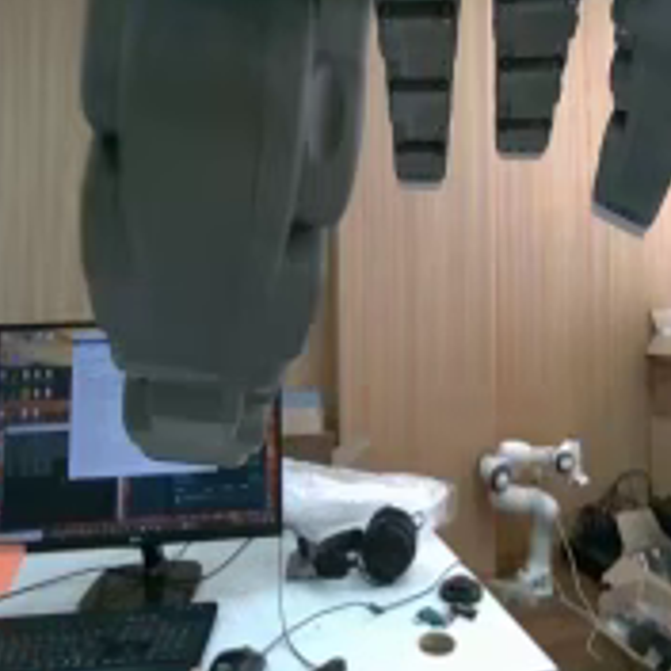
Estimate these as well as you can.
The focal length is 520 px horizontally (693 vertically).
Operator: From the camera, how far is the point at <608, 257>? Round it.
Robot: 3.0 m
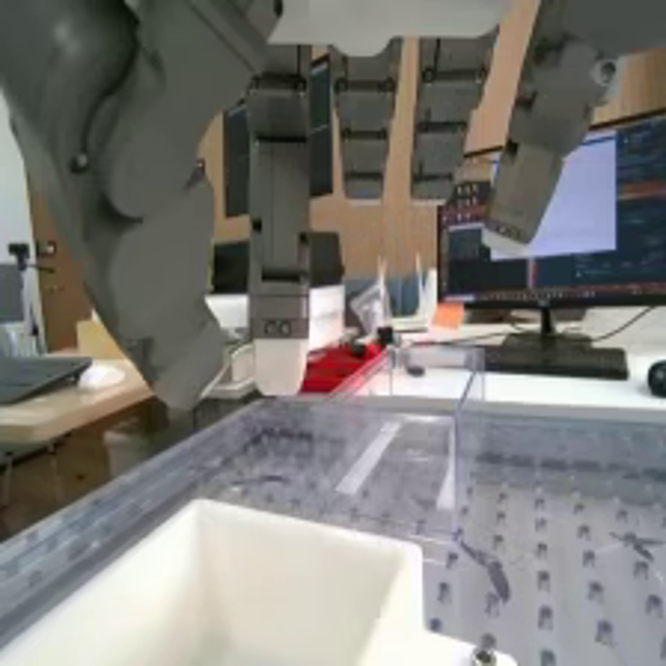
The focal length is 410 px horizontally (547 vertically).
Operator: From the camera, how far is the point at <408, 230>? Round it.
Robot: 2.8 m
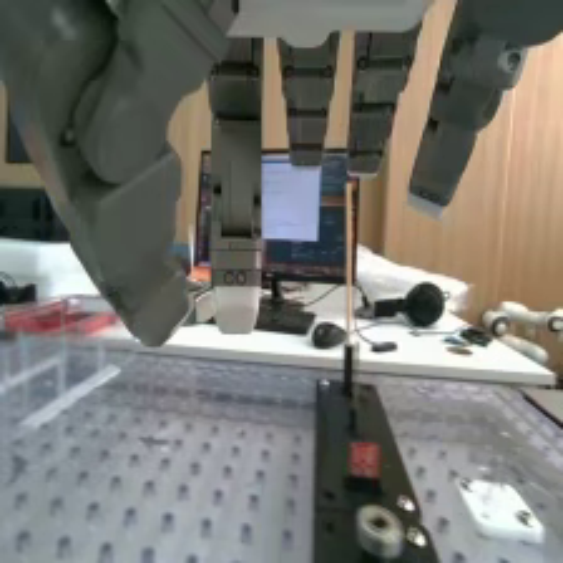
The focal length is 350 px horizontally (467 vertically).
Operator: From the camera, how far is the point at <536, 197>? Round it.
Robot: 1.8 m
